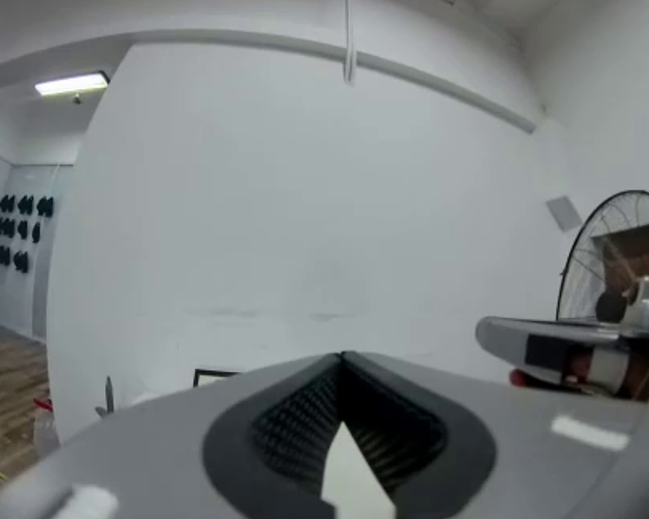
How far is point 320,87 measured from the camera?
33.33 inches

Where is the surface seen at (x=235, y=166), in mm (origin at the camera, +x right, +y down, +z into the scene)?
(-301, -309, 749)

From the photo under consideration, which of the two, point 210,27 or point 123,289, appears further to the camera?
point 210,27

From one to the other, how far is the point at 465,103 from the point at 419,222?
0.814 meters

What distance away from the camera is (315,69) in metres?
0.854

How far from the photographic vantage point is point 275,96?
80.5 cm

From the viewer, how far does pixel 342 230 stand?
0.795m

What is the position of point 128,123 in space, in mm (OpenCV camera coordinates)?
(-750, -499, 686)

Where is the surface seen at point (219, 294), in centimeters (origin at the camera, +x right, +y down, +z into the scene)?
(-31.7, 11.0, 70.0)

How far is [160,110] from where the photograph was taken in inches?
28.10

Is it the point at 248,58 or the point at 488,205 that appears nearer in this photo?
the point at 248,58

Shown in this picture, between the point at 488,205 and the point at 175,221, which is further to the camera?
the point at 488,205

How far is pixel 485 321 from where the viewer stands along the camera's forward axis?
0.436 ft

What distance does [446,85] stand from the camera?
3.149ft

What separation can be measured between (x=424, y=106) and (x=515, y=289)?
954 mm

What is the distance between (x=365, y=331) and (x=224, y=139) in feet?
2.672

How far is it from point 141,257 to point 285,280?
46.8cm

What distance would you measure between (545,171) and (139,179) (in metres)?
2.047

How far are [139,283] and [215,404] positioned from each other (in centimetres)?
79.8

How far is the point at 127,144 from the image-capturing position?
0.680 m

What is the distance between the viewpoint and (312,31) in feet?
2.682
